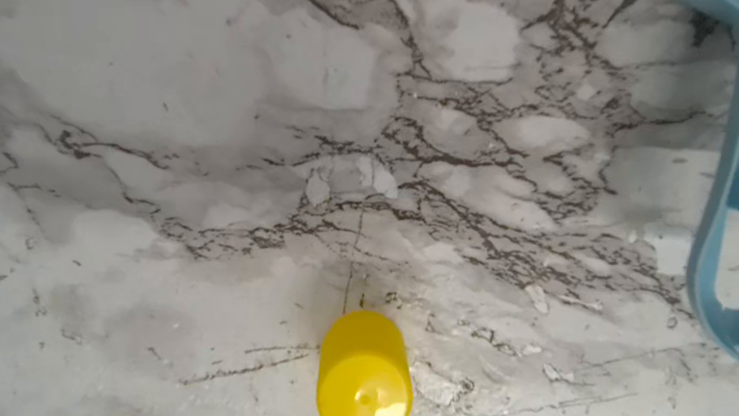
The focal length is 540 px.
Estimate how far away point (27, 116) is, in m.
0.158
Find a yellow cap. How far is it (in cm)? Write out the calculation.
Position in the image: (363, 379)
Endpoints: (318, 377), (411, 377)
Size in the image = 411 - 318 = 93 px
Actual size ~ 2.4 cm
Distance from the camera = focal length * actual size / size in the image = 540 * 2.4 / 93 = 13.9 cm
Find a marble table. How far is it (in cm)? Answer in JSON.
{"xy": [0, 100], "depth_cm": 15.8}
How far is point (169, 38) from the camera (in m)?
0.156
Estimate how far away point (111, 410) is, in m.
0.168
